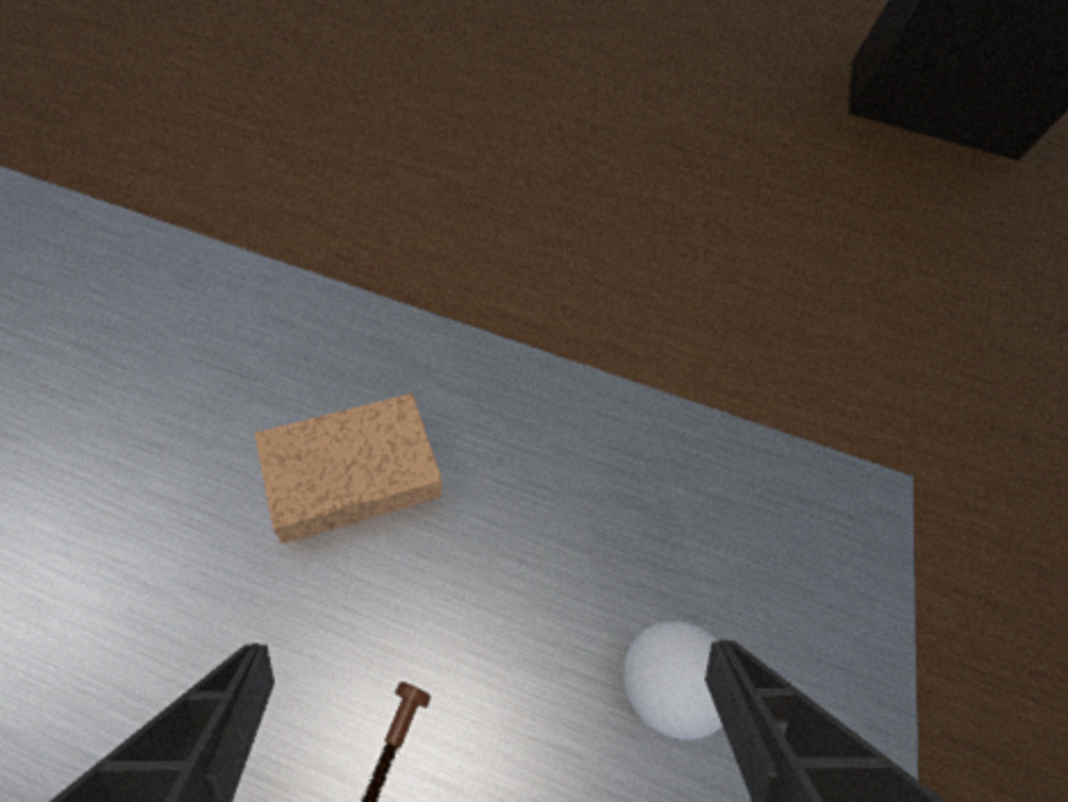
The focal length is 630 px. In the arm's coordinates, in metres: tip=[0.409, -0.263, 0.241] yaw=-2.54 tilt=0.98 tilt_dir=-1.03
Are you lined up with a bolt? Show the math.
Bolt: at (396, 734)
Going straight down, the gripper lands at: (440, 743)
Error right in the image ≈ -0.027 m
Error up in the image ≈ 0.003 m
Image right, in the arm's axes = (cos(yaw), sin(yaw)) = (cos(-2.54), sin(-2.54)) = (-0.824, -0.566)
Image up, in the arm's axes = (-sin(yaw), cos(yaw)) = (0.566, -0.824)
Move = error right × image right + error up × image up = -0.027 × (-0.824, -0.566) + 0.003 × (0.566, -0.824) = (0.024, 0.013) m
Goal = tip + move = (0.409, -0.263) + (0.024, 0.013) = (0.433, -0.250) m
Length of the move = √(0.024² + 0.013²) = 0.027 m
Lined up (within 0.02 m)? 0.027 ≥ 0.02, so no
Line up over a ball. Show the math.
Ball: at (671, 680)
Going straight down, the gripper lands at: (440, 743)
Error right in the image ≈ 0.130 m
Error up in the image ≈ 0.028 m
Image right, in the arm's axes = (cos(yaw), sin(yaw)) = (cos(-2.54), sin(-2.54)) = (-0.824, -0.566)
Image up, in the arm's axes = (-sin(yaw), cos(yaw)) = (0.566, -0.824)
Move = error right × image right + error up × image up = 0.130 × (-0.824, -0.566) + 0.028 × (0.566, -0.824) = (-0.091, -0.097) m
Goal = tip + move = (0.409, -0.263) + (-0.091, -0.097) = (0.318, -0.360) m
Length of the move = √((-0.091)² + (-0.097)²) = 0.133 m
Lined up already (within 0.02 m)? 0.133 ≥ 0.02, so no
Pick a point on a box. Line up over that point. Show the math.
Box: at (346, 466)
Going straight down, the gripper lands at: (440, 743)
Error right in the image ≈ -0.073 m
Error up in the image ≈ 0.170 m
Image right, in the arm's axes = (cos(yaw), sin(yaw)) = (cos(-2.54), sin(-2.54)) = (-0.824, -0.566)
Image up, in the arm's axes = (-sin(yaw), cos(yaw)) = (0.566, -0.824)
Move = error right × image right + error up × image up = -0.073 × (-0.824, -0.566) + 0.170 × (0.566, -0.824) = (0.156, -0.099) m
Goal = tip + move = (0.409, -0.263) + (0.156, -0.099) = (0.565, -0.362) m
Length of the move = √(0.156² + (-0.099)²) = 0.185 m
Lined up already (within 0.02 m)? 0.185 ≥ 0.02, so no
